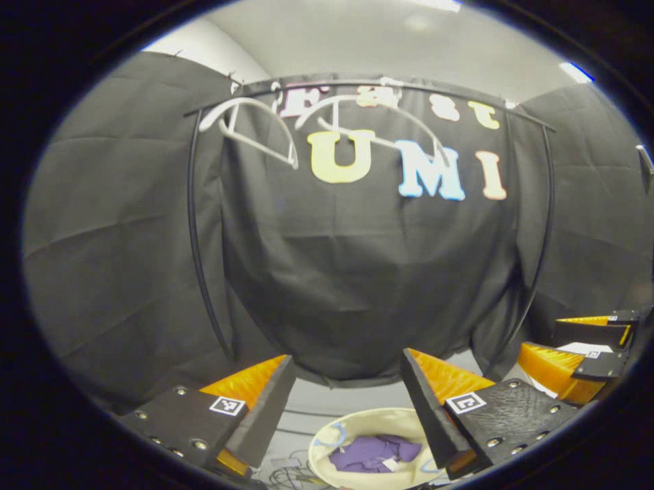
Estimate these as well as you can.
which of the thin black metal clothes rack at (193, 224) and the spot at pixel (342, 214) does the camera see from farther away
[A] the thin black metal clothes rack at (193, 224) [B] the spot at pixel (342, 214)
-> B
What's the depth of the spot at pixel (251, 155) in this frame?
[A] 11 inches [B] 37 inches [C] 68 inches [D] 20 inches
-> B
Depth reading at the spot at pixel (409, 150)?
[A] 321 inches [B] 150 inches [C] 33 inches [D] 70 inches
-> C
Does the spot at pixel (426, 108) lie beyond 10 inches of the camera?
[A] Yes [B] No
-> A
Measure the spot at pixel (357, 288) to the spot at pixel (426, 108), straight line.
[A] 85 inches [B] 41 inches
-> B
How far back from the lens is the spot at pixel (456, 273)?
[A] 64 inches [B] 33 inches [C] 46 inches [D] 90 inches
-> B
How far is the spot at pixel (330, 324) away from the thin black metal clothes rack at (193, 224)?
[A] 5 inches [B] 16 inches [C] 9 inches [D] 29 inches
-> D
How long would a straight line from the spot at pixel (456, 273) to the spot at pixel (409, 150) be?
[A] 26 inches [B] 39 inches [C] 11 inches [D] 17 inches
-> A
